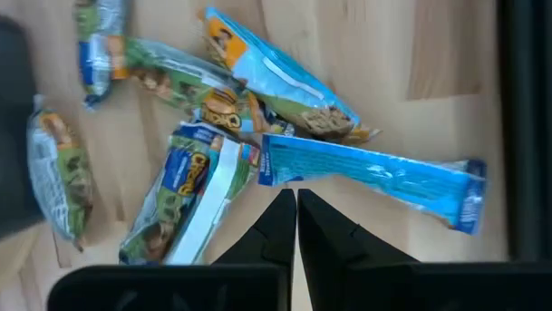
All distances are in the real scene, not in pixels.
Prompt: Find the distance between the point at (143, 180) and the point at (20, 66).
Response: Around 140 millimetres

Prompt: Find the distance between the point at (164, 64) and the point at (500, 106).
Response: Around 207 millimetres

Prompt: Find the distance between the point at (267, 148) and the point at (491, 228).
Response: Around 141 millimetres

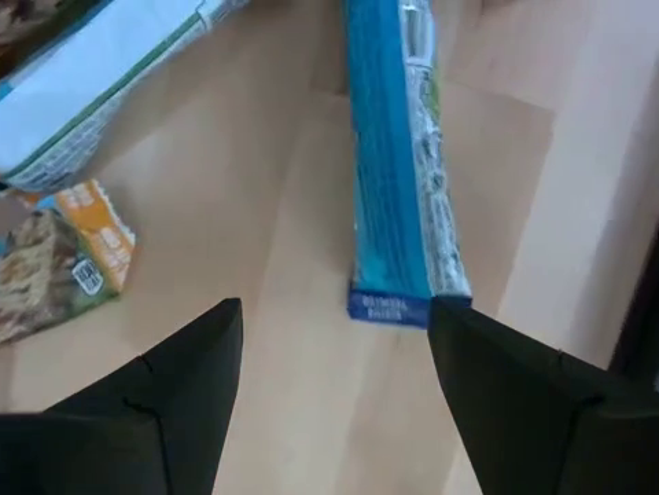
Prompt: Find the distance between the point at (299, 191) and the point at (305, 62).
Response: Around 41 millimetres

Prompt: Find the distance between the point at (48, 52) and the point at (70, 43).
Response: Around 9 millimetres

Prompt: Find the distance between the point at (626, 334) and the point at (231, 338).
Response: Around 161 millimetres

